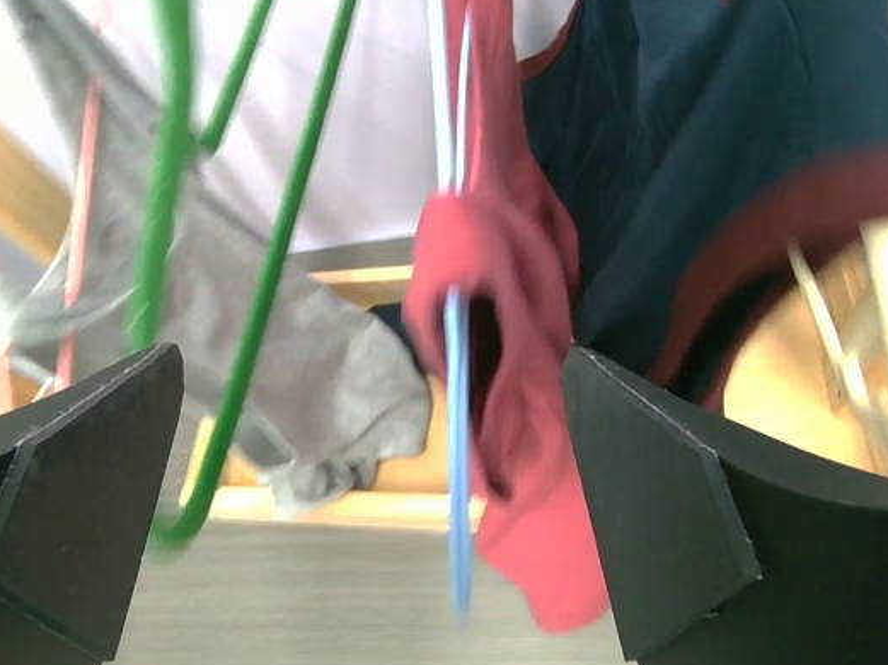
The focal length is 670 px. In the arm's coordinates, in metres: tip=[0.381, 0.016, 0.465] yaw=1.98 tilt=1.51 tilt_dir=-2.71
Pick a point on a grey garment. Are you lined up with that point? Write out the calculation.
Grey garment: at (338, 401)
Spot straight below the gripper: (552, 642)
Gap right in the image ~ -0.145 m
Gap up in the image ~ 0.176 m
Image right, in the arm's axes = (cos(yaw), sin(yaw)) = (cos(1.98), sin(1.98)) = (-0.398, 0.917)
Image up, in the arm's axes = (-sin(yaw), cos(yaw)) = (-0.917, -0.398)
Move = gap right * image right + gap up * image up = -0.145 * (-0.398, 0.917) + 0.176 * (-0.917, -0.398) = (-0.104, -0.203) m
Target = tip + move = (0.381, 0.016) + (-0.104, -0.203) = (0.277, -0.187) m
Distance to move = sqrt((-0.104)**2 + (-0.203)**2) = 0.228 m
Lined up (within 0.02 m)? 0.228 >= 0.02, so no
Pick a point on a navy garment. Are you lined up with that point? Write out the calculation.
Navy garment: at (721, 118)
Spot straight below the gripper: (552, 642)
Gap right in the image ~ 0.097 m
Gap up in the image ~ 0.075 m
Image right, in the arm's axes = (cos(yaw), sin(yaw)) = (cos(1.98), sin(1.98)) = (-0.398, 0.917)
Image up, in the arm's axes = (-sin(yaw), cos(yaw)) = (-0.917, -0.398)
Move = gap right * image right + gap up * image up = 0.097 * (-0.398, 0.917) + 0.075 * (-0.917, -0.398) = (-0.107, 0.059) m
Target = tip + move = (0.381, 0.016) + (-0.107, 0.059) = (0.274, 0.075) m
Distance to move = sqrt((-0.107)**2 + 0.059**2) = 0.122 m
Lined up (within 0.02 m)? 0.122 >= 0.02, so no
